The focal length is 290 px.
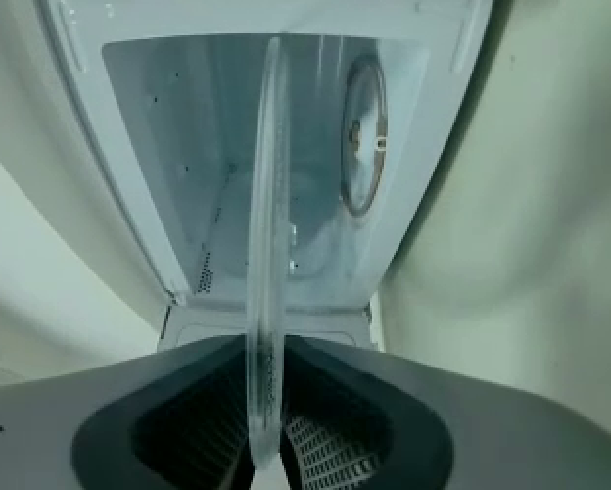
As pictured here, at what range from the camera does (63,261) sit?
78.1cm

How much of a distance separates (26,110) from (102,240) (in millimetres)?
496

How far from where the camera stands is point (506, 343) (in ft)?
0.498

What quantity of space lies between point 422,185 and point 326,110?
0.271m

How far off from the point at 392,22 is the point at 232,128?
377 millimetres

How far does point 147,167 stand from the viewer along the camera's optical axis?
196 mm

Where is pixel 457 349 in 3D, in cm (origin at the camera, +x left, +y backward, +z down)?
(-10.7, -20.2, 7.7)

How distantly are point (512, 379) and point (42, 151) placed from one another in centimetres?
88.7

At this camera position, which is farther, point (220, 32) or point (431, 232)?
point (431, 232)

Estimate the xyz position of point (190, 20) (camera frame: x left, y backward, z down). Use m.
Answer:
(0.054, -0.110, -0.107)

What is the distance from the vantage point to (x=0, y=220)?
59.8 cm

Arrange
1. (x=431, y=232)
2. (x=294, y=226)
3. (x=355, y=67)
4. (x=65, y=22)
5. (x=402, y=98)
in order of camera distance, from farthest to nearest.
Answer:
(x=294, y=226) → (x=355, y=67) → (x=431, y=232) → (x=402, y=98) → (x=65, y=22)

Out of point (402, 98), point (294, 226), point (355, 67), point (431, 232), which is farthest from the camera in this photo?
point (294, 226)

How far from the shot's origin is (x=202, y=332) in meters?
0.326

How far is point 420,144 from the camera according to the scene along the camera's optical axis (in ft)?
0.583

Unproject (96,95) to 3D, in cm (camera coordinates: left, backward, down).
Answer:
(12.4, -13.5, -8.5)

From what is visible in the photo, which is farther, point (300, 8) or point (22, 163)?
point (22, 163)

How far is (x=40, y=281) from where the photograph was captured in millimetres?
963

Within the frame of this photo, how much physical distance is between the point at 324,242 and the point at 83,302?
1237 mm

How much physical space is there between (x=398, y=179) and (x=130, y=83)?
0.637 ft

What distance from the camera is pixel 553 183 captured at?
0.383 feet

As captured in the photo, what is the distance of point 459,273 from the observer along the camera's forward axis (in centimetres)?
20.3
